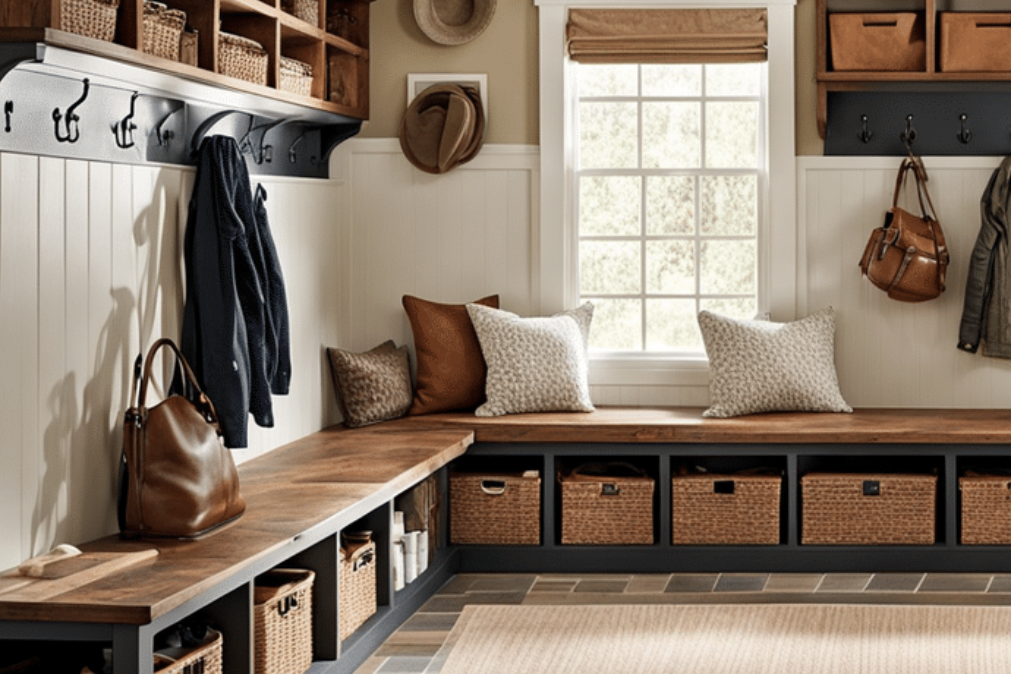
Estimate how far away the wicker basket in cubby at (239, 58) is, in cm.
457.0
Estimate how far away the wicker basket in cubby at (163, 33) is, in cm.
398.1
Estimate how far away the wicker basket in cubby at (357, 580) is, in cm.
452.0
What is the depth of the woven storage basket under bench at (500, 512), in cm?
579.7
